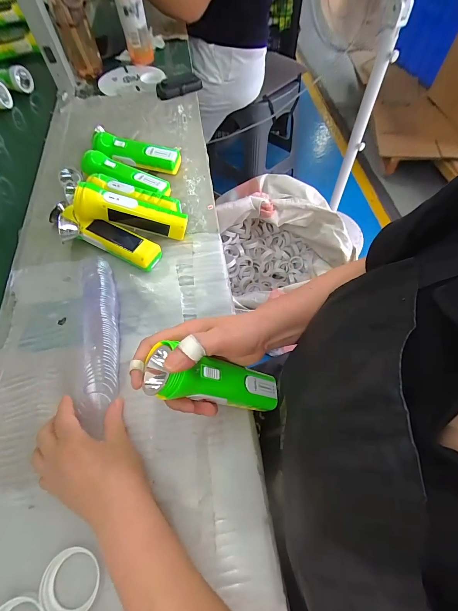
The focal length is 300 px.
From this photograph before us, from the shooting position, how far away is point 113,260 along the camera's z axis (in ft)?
1.454

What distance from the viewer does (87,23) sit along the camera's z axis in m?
0.501

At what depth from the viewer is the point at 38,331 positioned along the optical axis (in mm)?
394

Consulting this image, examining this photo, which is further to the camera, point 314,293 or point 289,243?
point 289,243

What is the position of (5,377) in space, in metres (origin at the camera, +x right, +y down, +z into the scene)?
(-0.273, 0.088, 0.362)

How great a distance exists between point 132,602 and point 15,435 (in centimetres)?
21.4

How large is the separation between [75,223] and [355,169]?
1265mm

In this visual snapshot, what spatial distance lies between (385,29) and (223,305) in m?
0.691

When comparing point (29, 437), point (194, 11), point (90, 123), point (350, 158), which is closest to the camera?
point (29, 437)

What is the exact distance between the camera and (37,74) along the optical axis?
632 millimetres

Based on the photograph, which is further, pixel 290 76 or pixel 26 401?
pixel 290 76

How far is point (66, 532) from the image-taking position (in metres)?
0.294

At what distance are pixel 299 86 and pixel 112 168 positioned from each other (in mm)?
910

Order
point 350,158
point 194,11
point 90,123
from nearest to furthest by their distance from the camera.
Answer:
1. point 90,123
2. point 194,11
3. point 350,158

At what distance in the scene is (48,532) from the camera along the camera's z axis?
0.967 feet

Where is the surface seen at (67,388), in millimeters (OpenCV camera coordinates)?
(-194, 99, 355)

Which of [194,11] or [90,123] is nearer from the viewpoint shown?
[90,123]

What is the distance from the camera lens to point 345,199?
4.453 ft

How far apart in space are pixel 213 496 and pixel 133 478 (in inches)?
3.76

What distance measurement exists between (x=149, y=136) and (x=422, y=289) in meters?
0.561

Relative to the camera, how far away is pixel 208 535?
0.292 metres

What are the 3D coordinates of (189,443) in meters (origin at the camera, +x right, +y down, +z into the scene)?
(-0.045, 0.155, 0.334)

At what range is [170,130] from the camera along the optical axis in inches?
22.58
